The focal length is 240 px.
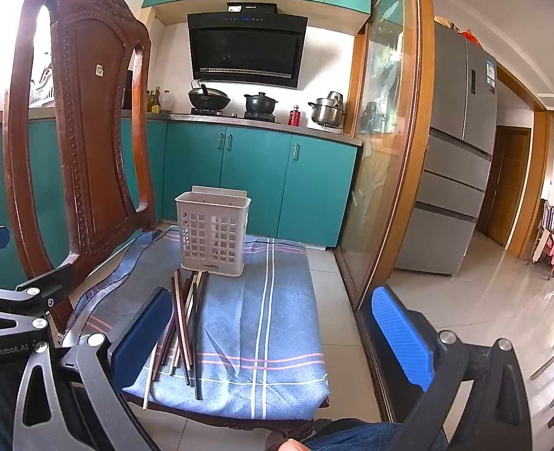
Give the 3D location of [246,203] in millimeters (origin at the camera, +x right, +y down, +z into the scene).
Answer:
(-64, -45, 498)

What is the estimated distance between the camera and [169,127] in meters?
1.399

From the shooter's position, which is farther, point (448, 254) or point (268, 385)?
point (448, 254)

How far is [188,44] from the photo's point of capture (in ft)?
5.209

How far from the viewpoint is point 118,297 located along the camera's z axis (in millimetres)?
345

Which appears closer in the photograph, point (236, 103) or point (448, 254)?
point (448, 254)

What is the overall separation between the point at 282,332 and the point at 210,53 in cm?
198.4

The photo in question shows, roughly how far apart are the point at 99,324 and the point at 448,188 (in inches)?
71.47

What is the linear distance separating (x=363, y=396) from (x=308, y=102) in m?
1.988

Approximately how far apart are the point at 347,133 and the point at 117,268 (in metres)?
1.820

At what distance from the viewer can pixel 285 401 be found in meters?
0.230

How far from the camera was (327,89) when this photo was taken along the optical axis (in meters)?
1.748

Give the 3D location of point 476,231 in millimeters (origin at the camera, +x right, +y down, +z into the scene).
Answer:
(2801, 103, 2477)

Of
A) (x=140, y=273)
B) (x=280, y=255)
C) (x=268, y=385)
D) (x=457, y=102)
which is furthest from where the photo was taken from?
(x=457, y=102)

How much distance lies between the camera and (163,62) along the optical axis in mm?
1638

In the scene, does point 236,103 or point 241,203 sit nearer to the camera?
point 241,203

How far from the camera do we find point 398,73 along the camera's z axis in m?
0.907

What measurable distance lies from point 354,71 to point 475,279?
206.7 centimetres

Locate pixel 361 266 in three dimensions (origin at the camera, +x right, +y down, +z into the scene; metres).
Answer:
(0.430, 0.212, 1.155)

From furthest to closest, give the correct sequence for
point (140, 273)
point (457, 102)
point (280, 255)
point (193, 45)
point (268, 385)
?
1. point (193, 45)
2. point (457, 102)
3. point (280, 255)
4. point (140, 273)
5. point (268, 385)

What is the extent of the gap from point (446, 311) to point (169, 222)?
6.514 ft

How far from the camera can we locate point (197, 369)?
0.266 meters

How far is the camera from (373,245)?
1.047 meters
